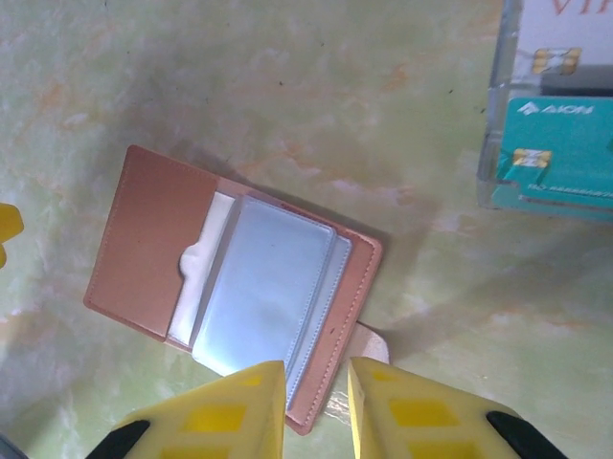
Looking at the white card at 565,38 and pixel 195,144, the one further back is pixel 195,144.
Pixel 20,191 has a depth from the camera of 31.9 cm.
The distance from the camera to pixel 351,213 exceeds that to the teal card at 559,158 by 6.2 cm.
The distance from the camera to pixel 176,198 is 21.6 cm.
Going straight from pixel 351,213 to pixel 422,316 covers 5.9 cm.
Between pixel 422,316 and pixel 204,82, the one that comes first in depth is pixel 422,316.
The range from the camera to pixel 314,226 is 18.3 cm.
